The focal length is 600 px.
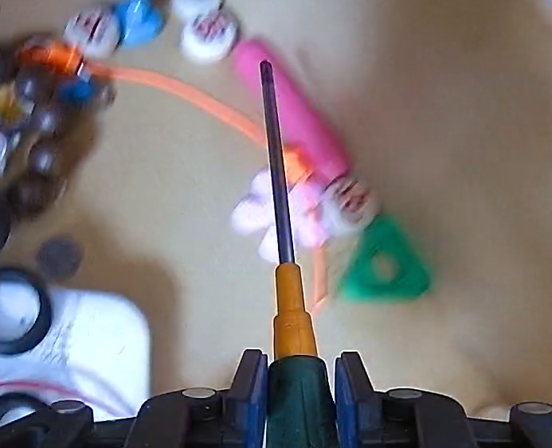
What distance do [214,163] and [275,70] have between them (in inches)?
2.26

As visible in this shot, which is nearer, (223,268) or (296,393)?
(296,393)

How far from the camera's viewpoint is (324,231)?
0.905 ft

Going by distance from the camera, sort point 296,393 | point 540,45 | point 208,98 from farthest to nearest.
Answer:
1. point 208,98
2. point 540,45
3. point 296,393

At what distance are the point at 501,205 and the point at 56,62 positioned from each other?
0.21 metres

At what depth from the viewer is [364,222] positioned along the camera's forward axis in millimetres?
279

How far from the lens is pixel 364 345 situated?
26.4 cm

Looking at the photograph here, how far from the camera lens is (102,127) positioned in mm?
266

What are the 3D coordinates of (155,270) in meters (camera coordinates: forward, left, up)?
(0.250, 0.051, -0.020)

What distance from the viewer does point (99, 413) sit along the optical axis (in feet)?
0.65

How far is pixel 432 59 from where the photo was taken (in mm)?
216

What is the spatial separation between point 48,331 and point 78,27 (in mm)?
150

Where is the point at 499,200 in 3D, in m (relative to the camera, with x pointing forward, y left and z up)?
(0.221, -0.087, 0.009)

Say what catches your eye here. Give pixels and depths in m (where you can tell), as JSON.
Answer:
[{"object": "green triangle", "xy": [381, 267], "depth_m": 0.277}, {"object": "white box", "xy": [68, 350], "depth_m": 0.204}, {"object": "screwdriver", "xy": [287, 280]}, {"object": "pink bar", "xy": [299, 111], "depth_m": 0.282}]

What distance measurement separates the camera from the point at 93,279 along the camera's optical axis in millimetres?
240

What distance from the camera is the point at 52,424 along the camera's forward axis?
8.8 cm

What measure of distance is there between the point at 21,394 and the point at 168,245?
0.09 meters

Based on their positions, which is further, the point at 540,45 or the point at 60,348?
the point at 60,348
